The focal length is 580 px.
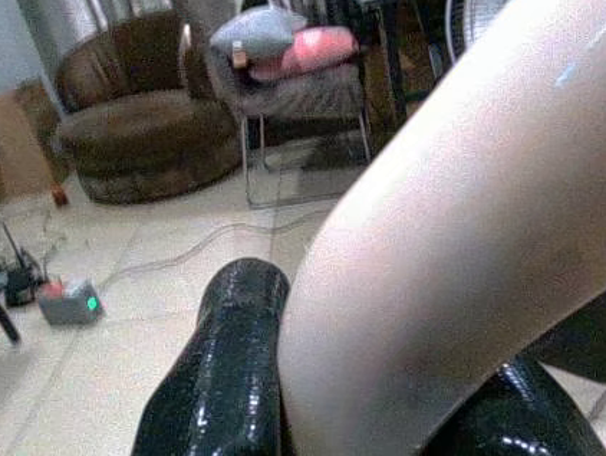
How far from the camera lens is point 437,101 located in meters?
0.061

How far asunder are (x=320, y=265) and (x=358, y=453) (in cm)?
2.1

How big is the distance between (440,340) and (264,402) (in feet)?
0.060

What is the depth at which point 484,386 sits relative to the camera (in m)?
0.063

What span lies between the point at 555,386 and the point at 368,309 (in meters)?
0.030

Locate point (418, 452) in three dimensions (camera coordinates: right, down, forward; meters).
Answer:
(0.013, 0.025, 0.065)

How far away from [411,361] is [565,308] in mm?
17

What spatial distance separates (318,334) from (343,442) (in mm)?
13

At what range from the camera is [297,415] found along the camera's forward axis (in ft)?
0.208

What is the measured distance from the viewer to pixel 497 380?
0.209ft

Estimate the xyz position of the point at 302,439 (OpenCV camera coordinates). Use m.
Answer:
(0.000, 0.024, 0.064)

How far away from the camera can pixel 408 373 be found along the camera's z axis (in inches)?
2.27

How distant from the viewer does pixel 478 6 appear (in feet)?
3.031

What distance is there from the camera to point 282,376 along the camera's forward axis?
0.212 ft

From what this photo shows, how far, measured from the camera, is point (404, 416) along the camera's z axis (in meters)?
0.060

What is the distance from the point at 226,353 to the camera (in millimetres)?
64

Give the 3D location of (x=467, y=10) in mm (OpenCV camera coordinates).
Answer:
(261, -343, 934)
